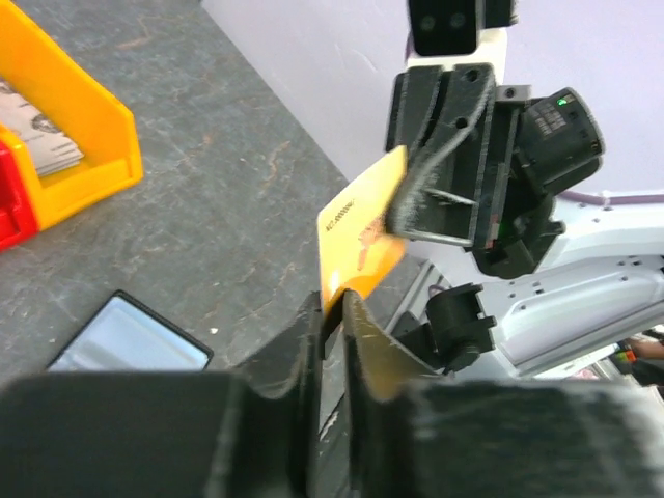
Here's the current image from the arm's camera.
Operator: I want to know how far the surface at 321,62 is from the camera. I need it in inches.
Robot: around 30.4 in
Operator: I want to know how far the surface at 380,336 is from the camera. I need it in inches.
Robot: around 4.0 in
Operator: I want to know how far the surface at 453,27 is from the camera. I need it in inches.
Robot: around 9.4 in
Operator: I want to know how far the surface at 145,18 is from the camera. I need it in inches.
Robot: around 24.8 in
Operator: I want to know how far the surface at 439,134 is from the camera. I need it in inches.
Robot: around 8.2 in
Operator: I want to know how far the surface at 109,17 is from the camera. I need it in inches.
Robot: around 22.4 in
